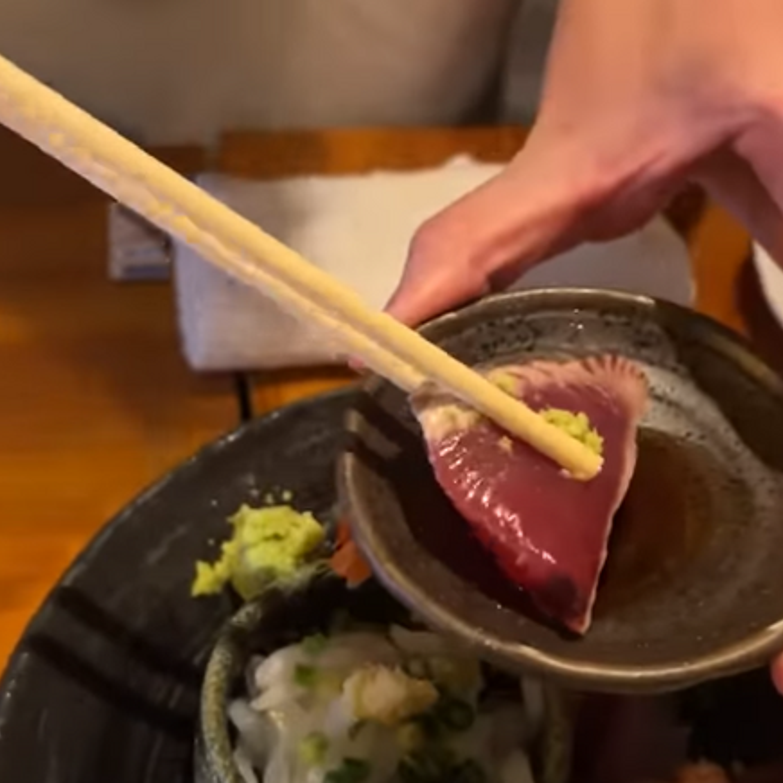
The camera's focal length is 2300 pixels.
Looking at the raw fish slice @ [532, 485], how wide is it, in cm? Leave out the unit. 5.1
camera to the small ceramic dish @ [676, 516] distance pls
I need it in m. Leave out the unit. 0.478
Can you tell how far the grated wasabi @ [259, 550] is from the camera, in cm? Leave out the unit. 51.3
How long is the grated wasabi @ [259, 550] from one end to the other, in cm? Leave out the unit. 3.2
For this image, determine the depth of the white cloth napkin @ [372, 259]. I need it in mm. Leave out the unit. 626
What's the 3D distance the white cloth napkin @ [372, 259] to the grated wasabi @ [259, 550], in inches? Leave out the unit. 5.3
